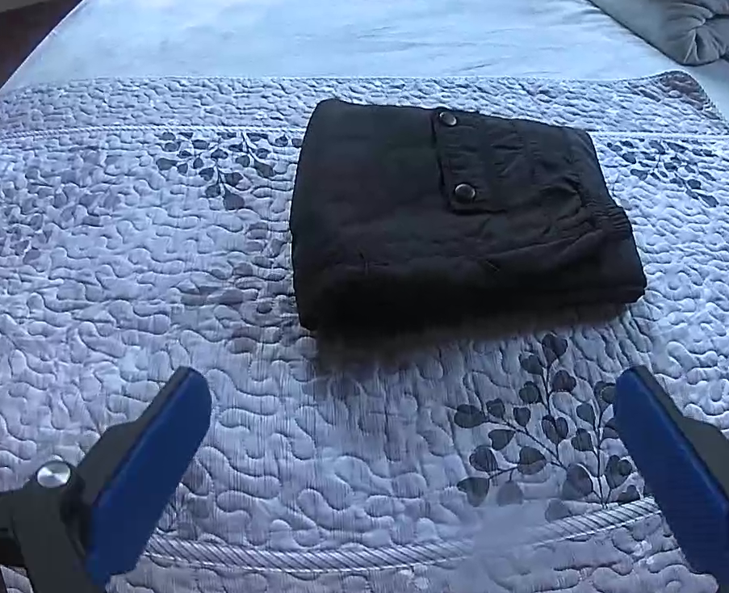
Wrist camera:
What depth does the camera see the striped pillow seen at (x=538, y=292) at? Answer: can't see any striped pillow
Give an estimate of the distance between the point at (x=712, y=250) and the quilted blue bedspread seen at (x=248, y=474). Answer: 56.0 cm
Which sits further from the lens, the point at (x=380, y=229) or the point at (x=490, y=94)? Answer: the point at (x=490, y=94)
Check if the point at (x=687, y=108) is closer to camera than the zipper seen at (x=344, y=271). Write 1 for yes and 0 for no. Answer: not in frame
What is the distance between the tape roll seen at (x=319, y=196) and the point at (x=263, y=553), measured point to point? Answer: not in view
